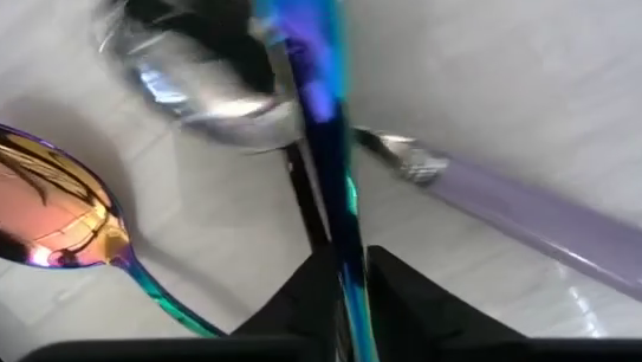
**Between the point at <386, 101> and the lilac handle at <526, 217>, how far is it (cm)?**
roughly 4.4 cm

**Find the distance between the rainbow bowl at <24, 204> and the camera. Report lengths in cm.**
Its depth is about 10.0 cm.

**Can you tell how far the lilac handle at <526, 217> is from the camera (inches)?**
It's about 3.6 in away.

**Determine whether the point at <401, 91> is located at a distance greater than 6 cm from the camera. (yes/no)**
yes

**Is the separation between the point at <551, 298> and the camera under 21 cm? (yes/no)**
yes

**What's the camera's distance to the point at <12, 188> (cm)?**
Looks like 9.8 cm.

